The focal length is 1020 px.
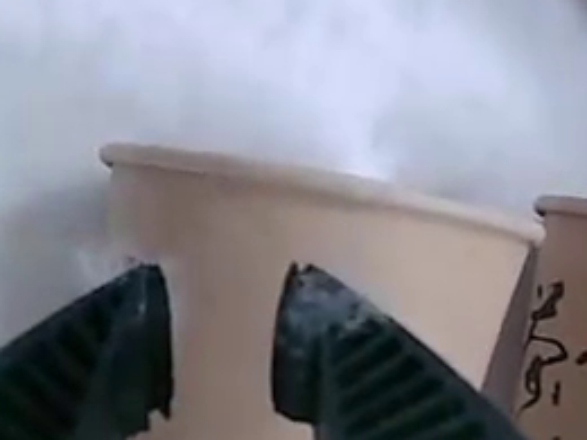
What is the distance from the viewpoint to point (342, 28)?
0.736 feet

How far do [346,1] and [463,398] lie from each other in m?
0.133

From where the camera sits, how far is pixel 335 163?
0.222 metres

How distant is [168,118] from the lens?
209 millimetres

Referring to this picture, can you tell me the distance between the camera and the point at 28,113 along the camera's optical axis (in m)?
0.198

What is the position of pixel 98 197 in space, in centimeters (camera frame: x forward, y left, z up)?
(20.2, 3.9, 0.5)

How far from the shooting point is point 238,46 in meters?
0.215

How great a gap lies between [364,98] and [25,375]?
12.9 cm

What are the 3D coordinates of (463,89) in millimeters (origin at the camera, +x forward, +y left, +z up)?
(234, -39, 30)

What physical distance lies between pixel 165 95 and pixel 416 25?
2.41 inches

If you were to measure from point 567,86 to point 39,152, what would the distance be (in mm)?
125

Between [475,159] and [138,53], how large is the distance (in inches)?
3.16

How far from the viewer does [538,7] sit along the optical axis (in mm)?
242

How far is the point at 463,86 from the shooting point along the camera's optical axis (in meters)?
0.234

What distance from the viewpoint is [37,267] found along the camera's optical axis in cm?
19.7

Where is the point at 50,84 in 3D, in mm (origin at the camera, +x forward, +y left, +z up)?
(200, 48, 27)

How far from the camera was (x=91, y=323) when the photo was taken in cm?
12.5
